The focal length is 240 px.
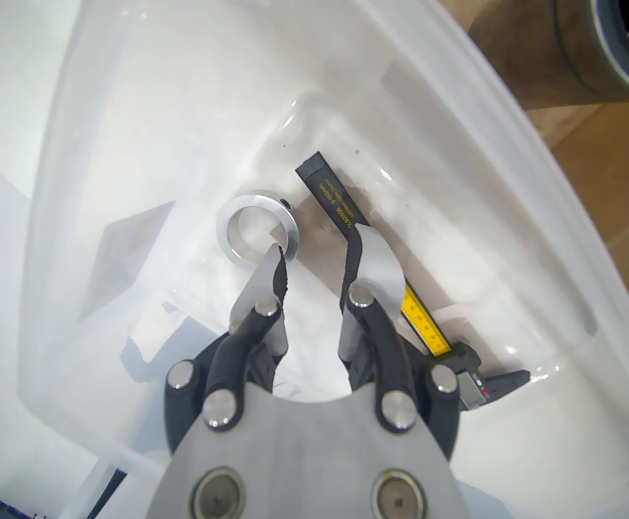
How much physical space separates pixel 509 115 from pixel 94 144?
23.3cm

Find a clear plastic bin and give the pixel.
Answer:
(491,163)

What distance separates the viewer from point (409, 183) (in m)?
0.128

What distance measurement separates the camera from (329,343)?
0.607ft

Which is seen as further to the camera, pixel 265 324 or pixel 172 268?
pixel 172 268

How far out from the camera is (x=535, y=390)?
0.189 m

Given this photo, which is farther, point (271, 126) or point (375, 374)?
point (271, 126)

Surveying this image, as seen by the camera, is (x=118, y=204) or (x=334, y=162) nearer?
(x=334, y=162)

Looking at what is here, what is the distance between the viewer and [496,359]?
0.176 meters

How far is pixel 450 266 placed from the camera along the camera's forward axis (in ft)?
0.480

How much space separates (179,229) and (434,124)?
6.40 inches

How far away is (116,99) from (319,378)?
243 mm

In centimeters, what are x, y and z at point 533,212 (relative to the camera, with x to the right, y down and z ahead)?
(12.6, -2.2, 12.7)

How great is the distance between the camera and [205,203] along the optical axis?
0.144m

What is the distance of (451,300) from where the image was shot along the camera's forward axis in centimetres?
15.7

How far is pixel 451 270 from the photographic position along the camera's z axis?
147 millimetres

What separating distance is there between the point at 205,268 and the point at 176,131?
88 millimetres

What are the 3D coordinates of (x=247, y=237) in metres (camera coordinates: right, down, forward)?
(-0.042, -0.008, 0.151)

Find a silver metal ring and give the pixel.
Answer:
(245, 217)
